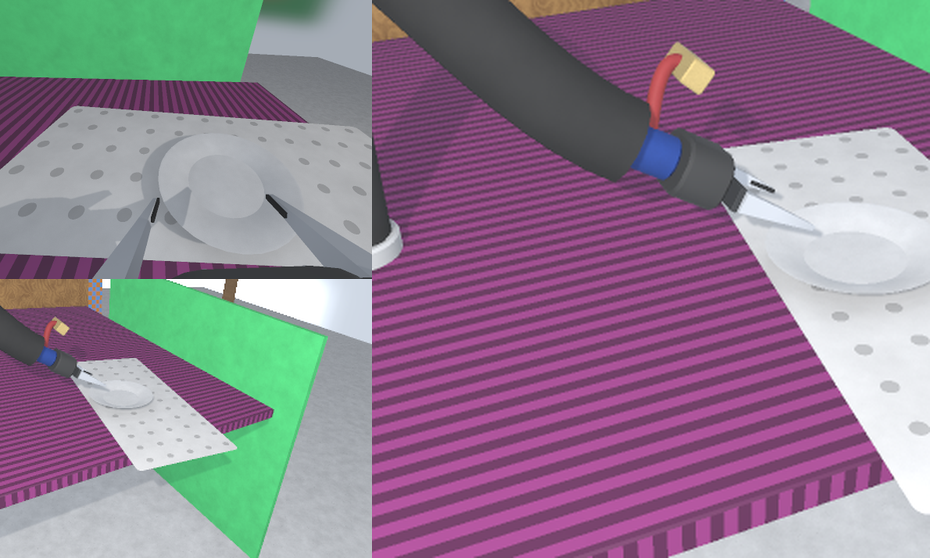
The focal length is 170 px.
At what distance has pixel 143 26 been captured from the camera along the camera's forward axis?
518mm

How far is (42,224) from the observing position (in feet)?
0.533

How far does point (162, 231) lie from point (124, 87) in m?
0.371

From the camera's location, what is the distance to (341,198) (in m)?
0.213

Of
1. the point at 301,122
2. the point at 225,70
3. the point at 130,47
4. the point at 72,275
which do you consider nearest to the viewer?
the point at 72,275

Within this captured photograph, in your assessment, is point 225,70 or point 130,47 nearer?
point 130,47

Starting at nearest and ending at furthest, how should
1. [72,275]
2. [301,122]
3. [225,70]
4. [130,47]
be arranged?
[72,275] < [301,122] < [130,47] < [225,70]

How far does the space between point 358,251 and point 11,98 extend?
534 millimetres

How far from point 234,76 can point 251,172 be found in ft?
1.737

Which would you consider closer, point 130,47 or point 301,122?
point 301,122

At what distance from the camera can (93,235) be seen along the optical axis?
0.158m

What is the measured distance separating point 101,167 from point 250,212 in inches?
7.63

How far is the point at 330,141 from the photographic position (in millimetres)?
309

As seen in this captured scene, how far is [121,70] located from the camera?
588 mm

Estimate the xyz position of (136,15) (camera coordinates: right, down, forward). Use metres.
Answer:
(-0.147, -0.367, 0.499)

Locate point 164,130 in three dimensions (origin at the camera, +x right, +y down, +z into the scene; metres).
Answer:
(-0.037, -0.016, 0.299)

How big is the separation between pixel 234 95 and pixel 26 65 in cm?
65.8

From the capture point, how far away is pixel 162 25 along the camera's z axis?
0.522 metres

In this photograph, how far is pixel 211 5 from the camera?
509 millimetres

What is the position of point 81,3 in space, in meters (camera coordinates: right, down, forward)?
(-0.289, -0.376, 0.465)

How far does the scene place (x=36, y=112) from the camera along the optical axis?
0.314m

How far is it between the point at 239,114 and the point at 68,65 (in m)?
0.574

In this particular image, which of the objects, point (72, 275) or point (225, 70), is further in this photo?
point (225, 70)
